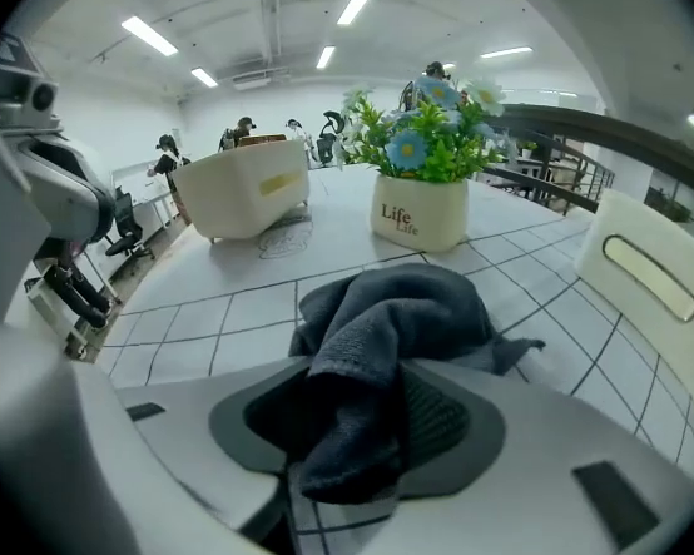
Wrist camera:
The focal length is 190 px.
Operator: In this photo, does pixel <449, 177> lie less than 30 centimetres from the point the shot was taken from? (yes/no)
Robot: yes
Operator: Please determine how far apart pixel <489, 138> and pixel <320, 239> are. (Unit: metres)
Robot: 0.217 metres
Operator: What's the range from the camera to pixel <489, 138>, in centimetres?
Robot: 10.7 centimetres
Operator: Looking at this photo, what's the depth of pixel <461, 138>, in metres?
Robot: 0.117 metres
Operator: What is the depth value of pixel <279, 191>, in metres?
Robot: 0.261 metres
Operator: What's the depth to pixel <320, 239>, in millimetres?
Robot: 247 millimetres
